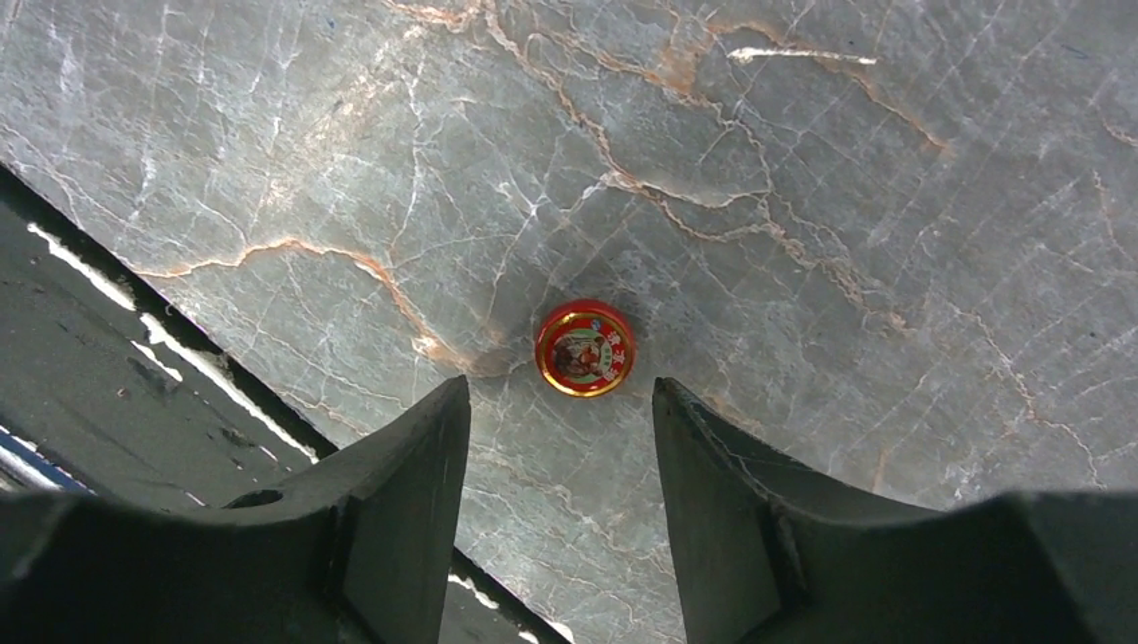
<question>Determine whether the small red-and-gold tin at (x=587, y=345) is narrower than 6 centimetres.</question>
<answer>yes</answer>
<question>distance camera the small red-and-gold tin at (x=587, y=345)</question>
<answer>14.9 centimetres</answer>
